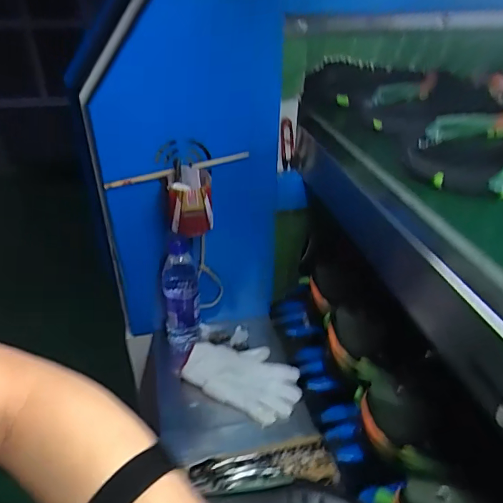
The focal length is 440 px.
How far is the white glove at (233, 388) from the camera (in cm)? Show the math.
Opposite edges: (191, 350), (296, 404)
True span ≈ 20.3 cm
Apparent span = sqrt((296 - 191)^2 + (404 - 350)^2) = 118 px
Distance = focal length * true span / apparent span = 440 * 20.3 / 118 = 75.7 cm
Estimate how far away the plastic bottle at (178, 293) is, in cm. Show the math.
Opposite edges: (175, 234), (185, 351)
True span ≈ 21.1 cm
Apparent span = sqrt((185 - 175)^2 + (351 - 234)^2) = 117 px
Distance = focal length * true span / apparent span = 440 * 21.1 / 117 = 79.4 cm
